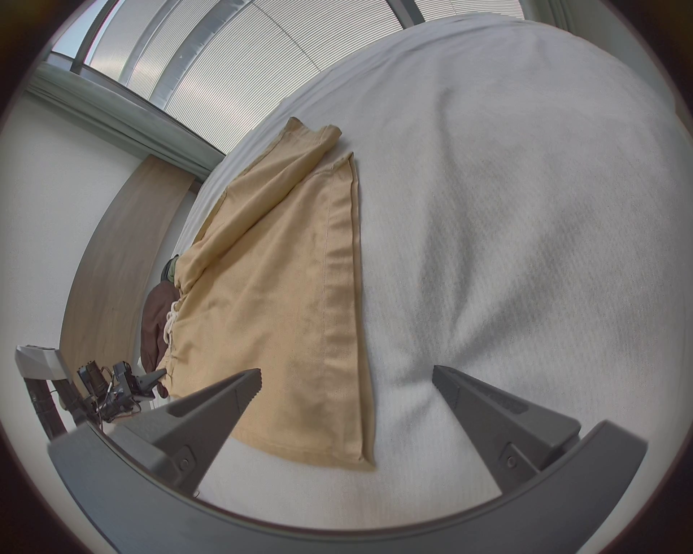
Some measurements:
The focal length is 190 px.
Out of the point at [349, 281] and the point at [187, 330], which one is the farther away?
point at [187, 330]
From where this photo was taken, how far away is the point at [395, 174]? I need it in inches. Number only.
5.0
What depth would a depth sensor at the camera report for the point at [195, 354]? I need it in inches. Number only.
8.9
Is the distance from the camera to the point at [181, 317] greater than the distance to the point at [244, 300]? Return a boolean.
True
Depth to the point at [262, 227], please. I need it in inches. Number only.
8.0
